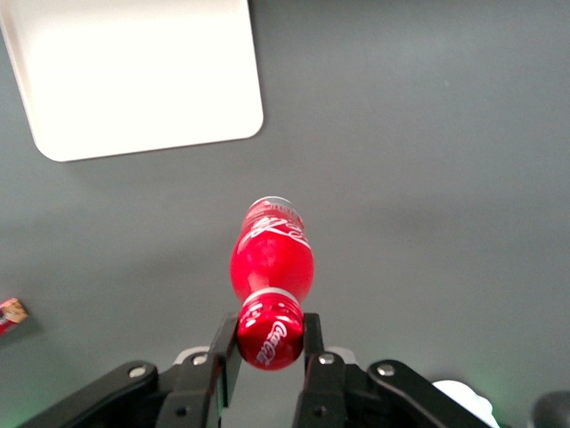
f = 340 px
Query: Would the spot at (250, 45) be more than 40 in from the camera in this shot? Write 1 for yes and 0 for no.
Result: 0
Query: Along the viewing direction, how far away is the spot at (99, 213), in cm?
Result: 59.9 cm
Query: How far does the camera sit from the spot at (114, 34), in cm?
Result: 53.3 cm
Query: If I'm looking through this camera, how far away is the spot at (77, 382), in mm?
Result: 672 mm
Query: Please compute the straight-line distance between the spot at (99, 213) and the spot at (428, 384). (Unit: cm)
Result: 62.8 cm
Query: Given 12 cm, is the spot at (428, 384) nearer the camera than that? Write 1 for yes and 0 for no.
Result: 1
